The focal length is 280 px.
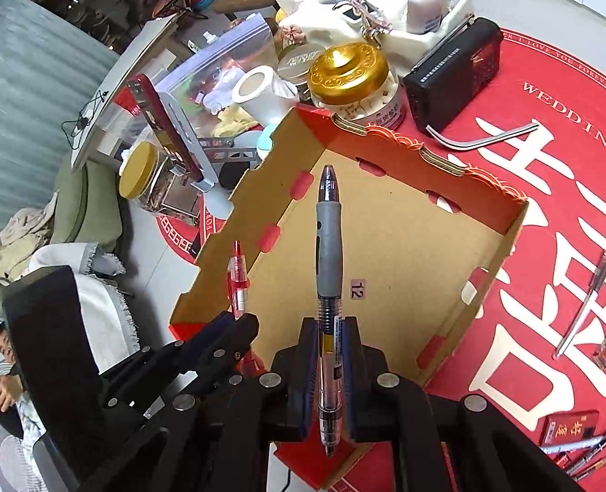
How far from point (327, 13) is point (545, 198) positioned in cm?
35.4

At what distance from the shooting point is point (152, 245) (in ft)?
4.236

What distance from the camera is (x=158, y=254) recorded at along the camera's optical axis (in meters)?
1.242

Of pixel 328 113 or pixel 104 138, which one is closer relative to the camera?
pixel 328 113

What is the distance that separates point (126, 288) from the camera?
134.1 cm

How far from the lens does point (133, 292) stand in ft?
4.251

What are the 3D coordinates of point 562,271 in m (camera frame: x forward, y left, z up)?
(0.188, -0.254, -0.024)

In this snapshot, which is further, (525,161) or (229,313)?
(525,161)

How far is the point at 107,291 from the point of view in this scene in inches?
36.75

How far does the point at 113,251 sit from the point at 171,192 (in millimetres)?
1294

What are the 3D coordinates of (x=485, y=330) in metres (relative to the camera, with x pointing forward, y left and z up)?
(0.219, -0.174, -0.082)

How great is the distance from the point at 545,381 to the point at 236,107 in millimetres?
558

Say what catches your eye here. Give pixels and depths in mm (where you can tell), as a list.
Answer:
- red mat (578, 92)
- red pen (237, 279): 193 mm
- grey-grip pen (328, 233): 116 mm
- small red box (571, 427)

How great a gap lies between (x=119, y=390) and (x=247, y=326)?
9.9cm

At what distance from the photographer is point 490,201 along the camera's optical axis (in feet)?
0.629

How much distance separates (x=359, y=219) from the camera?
30.8cm

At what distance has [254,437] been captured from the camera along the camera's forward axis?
5.5 cm

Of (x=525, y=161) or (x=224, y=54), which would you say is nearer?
(x=525, y=161)
